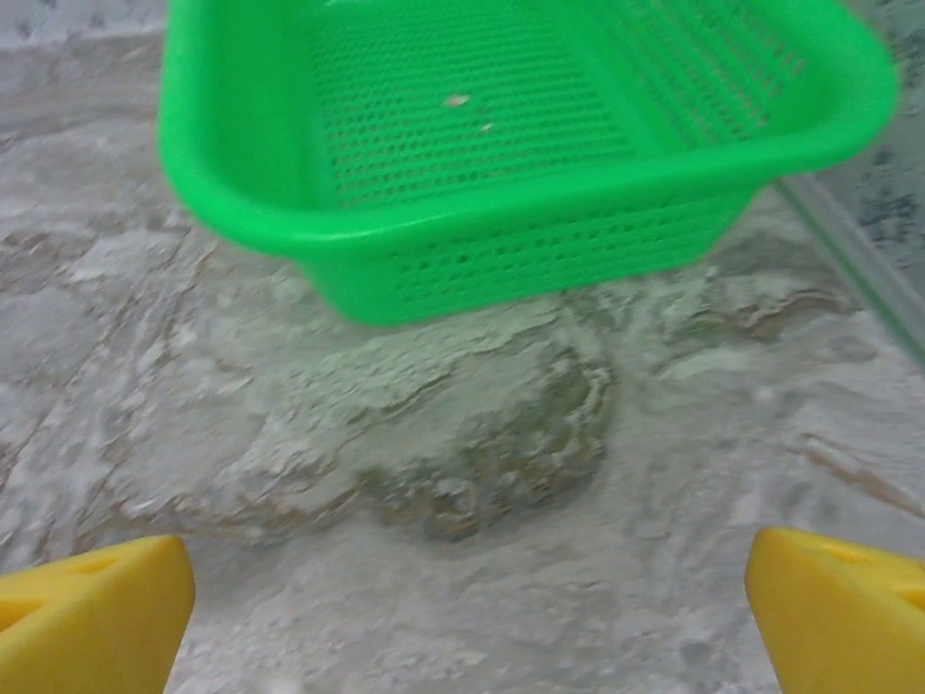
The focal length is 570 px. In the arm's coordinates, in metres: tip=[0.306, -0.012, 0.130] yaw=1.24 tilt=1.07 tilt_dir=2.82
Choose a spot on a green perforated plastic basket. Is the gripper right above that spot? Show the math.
Green perforated plastic basket: at (444, 155)
Going straight down, the gripper lands at: (480, 658)
Gap right in the image: about -0.012 m
Gap up in the image: about 0.250 m
Image right, in the arm's axes = (cos(yaw), sin(yaw)) = (cos(1.24), sin(1.24)) = (0.325, 0.946)
Image up, in the arm's axes = (-sin(yaw), cos(yaw)) = (-0.946, 0.325)
Move = gap right * image right + gap up * image up = -0.012 * (0.325, 0.946) + 0.250 * (-0.946, 0.325) = (-0.240, 0.070) m
New position = tip + move = (0.306, -0.012) + (-0.240, 0.070) = (0.066, 0.058) m
Length of the move = sqrt((-0.240)^2 + 0.070^2) = 0.250 m
Lined up (within 0.02 m)? 0.250 >= 0.02, so no
